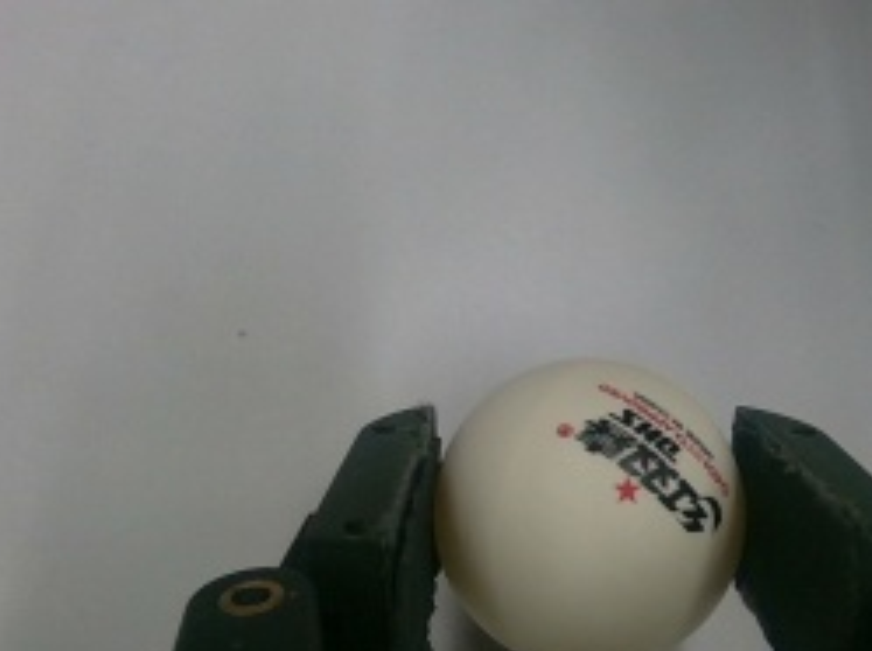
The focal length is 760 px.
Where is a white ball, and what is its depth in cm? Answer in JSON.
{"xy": [586, 484], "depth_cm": 7.1}
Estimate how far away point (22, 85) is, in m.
0.16
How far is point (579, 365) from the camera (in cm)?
8.1
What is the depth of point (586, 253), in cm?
14.9
